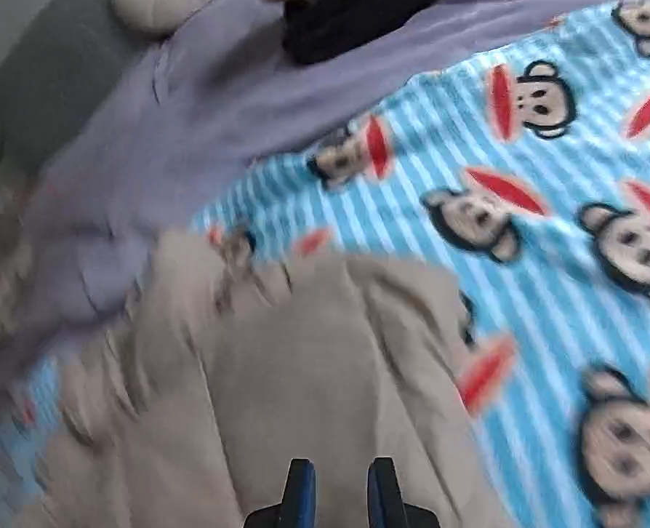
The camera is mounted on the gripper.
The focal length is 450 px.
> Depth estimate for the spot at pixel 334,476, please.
17.1 centimeters.
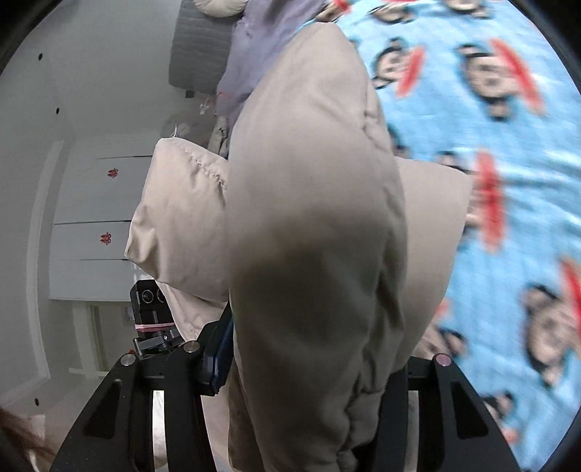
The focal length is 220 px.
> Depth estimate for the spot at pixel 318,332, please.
6.2 centimeters.
